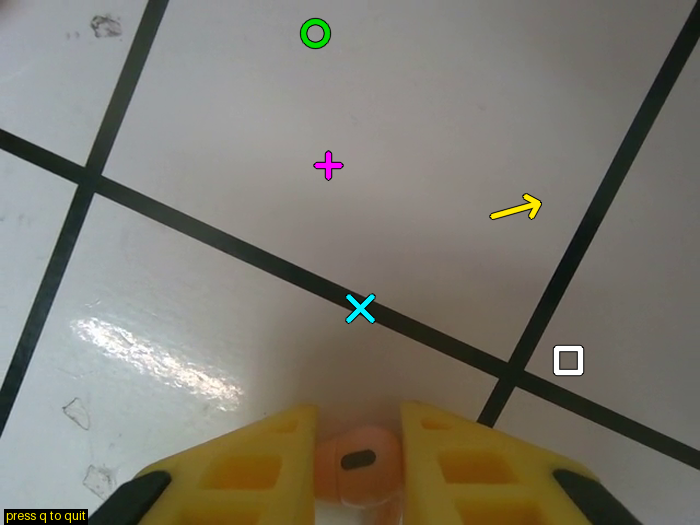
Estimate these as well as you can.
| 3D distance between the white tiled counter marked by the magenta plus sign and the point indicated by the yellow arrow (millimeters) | 44 |
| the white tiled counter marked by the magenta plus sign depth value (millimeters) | 90 |
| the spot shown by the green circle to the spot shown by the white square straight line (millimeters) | 87 |
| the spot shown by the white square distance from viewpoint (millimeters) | 93 |
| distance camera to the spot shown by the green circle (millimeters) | 87 |
